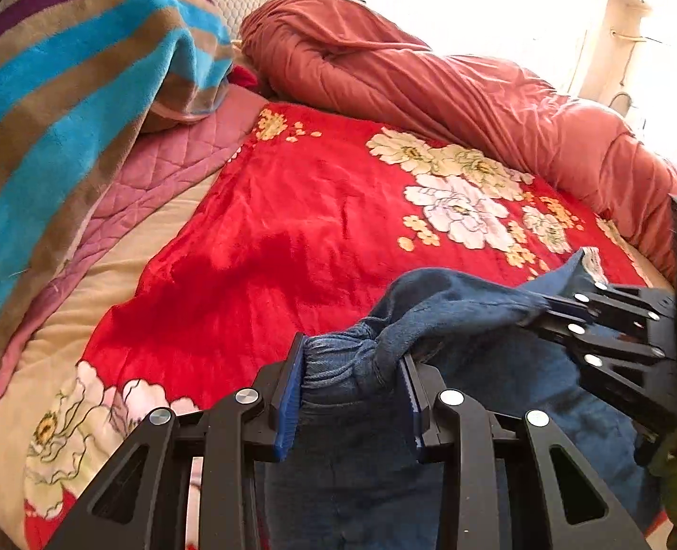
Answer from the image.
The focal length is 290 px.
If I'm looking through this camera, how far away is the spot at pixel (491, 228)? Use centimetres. 33.8
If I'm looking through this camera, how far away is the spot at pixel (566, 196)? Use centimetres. 50.3
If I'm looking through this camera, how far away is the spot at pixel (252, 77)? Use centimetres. 49.4
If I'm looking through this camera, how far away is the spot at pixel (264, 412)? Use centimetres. 7.5
